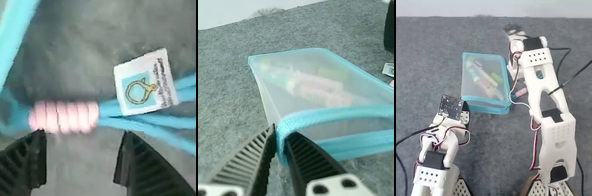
Estimate the distance from the camera to the surface at (67, 193). In cm, please. Digits only.
20.8
does the surface at (39, 1) exceed 24 centimetres in distance from the camera
no
Estimate the true distance between the surface at (67, 193) and the surface at (39, 1). In cm, please. Digits only.
10.9
Please estimate how far the surface at (106, 143) lies from the surface at (173, 23). In cm, please. Digits only.
7.4
Say how far the surface at (172, 132) is from the surface at (32, 37). In cm, please. Digits only.
9.3
What's the distance to the surface at (173, 23) from the camera position, in cm? Digits only.
18.3
The surface at (106, 143) closer than 8.5 centimetres to the lens?
no
